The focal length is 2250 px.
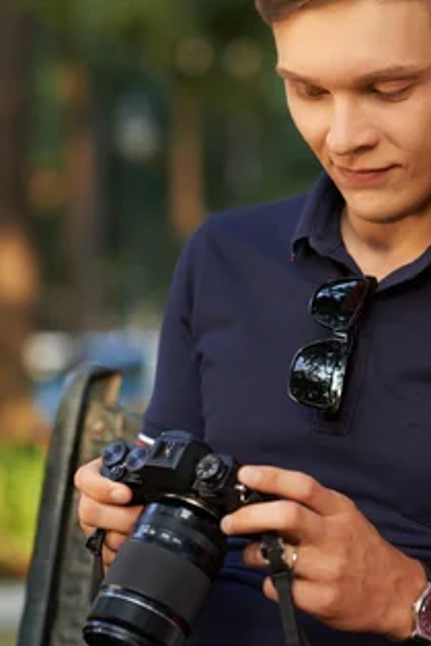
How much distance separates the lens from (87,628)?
2.81 metres

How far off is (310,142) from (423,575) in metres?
0.71

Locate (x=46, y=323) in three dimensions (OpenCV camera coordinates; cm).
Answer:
(-331, 0, 4410)

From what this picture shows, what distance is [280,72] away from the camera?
10.6 ft

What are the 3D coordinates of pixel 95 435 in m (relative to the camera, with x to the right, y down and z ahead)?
(-0.22, 0.20, 4.09)

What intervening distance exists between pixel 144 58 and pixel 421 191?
15.9 metres

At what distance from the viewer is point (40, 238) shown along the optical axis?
43319 millimetres

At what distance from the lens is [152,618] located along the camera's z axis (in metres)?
2.78

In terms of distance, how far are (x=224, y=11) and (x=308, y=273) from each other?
34.7ft

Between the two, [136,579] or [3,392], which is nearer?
[136,579]

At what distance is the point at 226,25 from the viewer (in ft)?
45.9

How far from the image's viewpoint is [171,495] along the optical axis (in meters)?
2.89

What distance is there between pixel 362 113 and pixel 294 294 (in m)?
0.34

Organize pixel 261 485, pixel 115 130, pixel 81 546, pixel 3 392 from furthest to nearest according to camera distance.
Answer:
pixel 115 130
pixel 3 392
pixel 81 546
pixel 261 485

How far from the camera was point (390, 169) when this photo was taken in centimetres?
326

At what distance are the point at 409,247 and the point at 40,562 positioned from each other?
3.33 ft

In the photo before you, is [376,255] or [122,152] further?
[122,152]

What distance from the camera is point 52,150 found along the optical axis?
1686 inches

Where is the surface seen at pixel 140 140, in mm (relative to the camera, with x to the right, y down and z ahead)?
(-1177, -2871, 35605)

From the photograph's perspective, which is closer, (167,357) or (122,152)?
(167,357)

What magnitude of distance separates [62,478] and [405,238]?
0.95m

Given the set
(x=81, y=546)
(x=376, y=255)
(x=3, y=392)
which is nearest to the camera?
(x=376, y=255)

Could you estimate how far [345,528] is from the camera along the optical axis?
2849 millimetres
